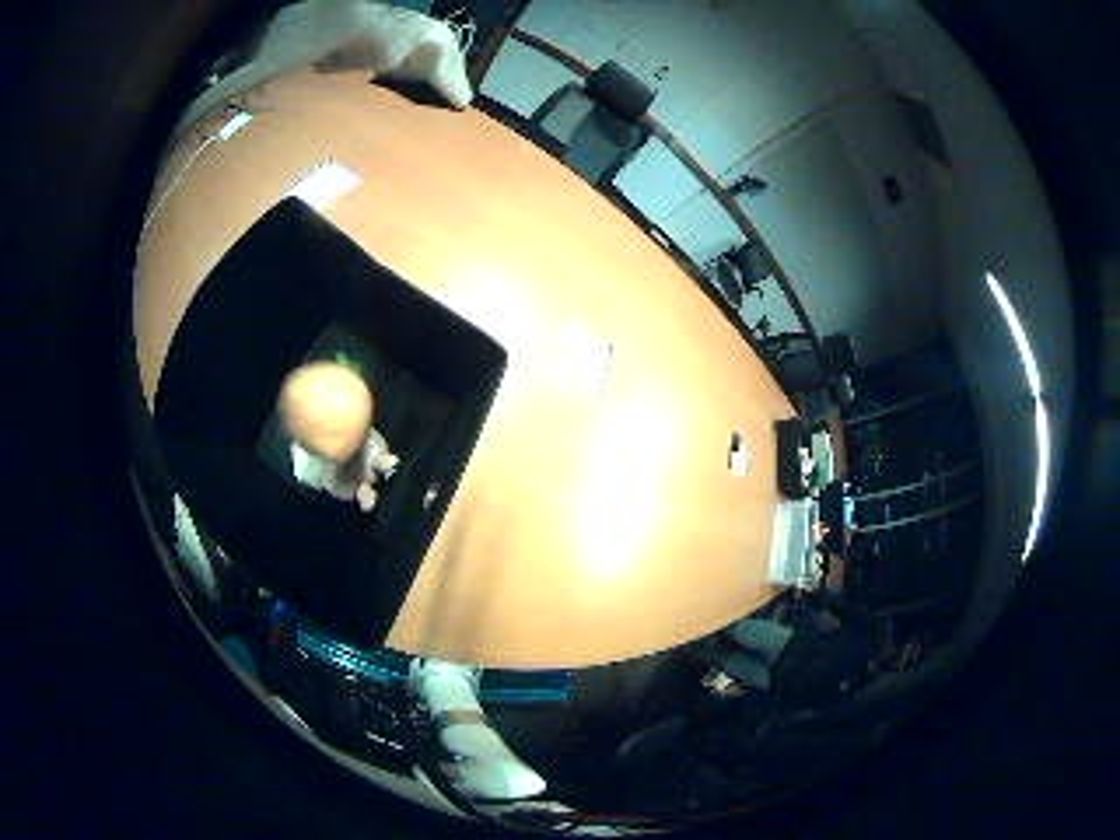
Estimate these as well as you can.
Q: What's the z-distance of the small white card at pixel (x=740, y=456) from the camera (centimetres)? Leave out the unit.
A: 92.3
